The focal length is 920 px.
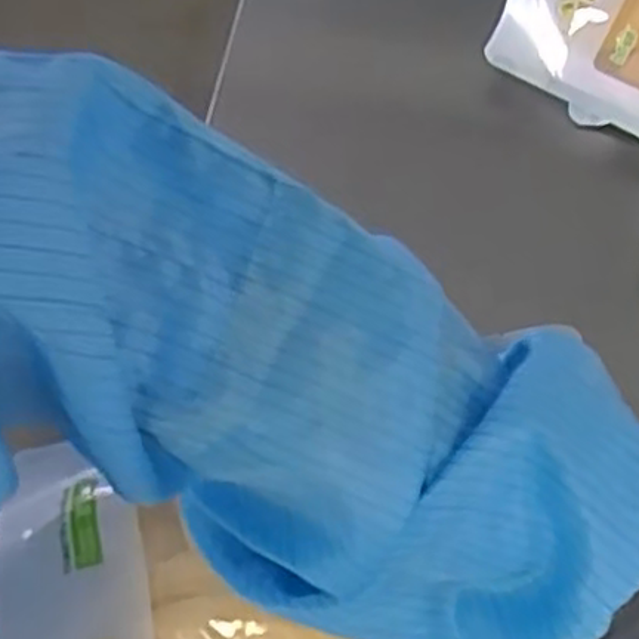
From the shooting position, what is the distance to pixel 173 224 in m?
0.267

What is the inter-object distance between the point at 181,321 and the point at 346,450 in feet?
0.204

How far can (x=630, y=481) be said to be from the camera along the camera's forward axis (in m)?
0.309

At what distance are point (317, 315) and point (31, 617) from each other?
0.592 ft

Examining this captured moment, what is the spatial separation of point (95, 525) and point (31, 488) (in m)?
0.031

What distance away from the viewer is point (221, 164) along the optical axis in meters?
0.275

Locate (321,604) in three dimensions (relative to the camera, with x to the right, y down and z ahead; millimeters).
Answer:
(2, 100, 335)

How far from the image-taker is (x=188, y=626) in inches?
14.88

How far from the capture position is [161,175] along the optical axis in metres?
0.269

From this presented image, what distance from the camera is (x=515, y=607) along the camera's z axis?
1.072 feet

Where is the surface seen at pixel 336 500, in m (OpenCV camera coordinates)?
(0.006, 0.055, 0.287)

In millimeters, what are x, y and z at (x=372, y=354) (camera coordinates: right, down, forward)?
(17, 10, 285)

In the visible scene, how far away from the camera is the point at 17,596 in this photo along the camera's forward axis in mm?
379

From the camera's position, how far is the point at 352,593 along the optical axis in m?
0.317

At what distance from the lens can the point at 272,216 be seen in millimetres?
279

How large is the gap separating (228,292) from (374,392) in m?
0.054

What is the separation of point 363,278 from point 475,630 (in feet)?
0.477

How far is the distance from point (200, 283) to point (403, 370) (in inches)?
2.64
